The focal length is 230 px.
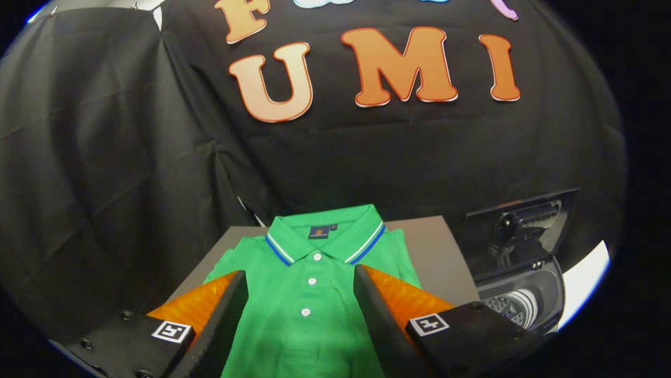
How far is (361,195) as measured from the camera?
0.951 m

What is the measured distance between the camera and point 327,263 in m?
0.268

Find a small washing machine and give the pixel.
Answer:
(525, 302)

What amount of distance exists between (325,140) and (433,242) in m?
0.636

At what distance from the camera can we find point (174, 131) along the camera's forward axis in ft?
2.364

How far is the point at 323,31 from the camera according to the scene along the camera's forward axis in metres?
0.617

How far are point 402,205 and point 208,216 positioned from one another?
0.833 metres

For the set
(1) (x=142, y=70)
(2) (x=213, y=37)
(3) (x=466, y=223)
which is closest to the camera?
(1) (x=142, y=70)

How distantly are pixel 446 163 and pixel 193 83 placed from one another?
1121 millimetres

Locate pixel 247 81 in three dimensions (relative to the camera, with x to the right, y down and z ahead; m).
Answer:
(-0.329, -0.483, 0.749)

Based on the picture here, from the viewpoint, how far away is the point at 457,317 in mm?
71

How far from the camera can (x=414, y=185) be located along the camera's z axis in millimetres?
883

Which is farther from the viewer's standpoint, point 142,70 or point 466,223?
point 466,223

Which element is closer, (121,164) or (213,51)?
(121,164)

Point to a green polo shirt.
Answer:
(309, 312)

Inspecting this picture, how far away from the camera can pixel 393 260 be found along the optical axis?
270mm

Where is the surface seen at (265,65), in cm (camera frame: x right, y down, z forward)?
(-24.4, -53.2, 70.8)

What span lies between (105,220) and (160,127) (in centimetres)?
46.5

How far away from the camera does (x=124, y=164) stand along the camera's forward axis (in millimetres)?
519

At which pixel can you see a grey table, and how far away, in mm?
(430,249), 301 mm
